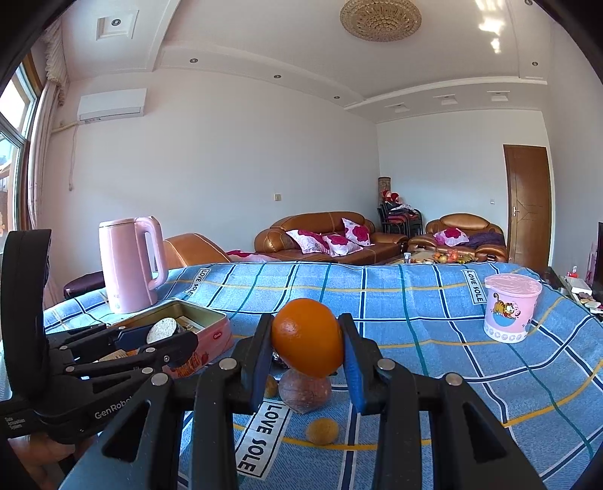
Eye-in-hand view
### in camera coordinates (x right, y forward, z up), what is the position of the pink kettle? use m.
(-0.392, 0.414, -0.057)

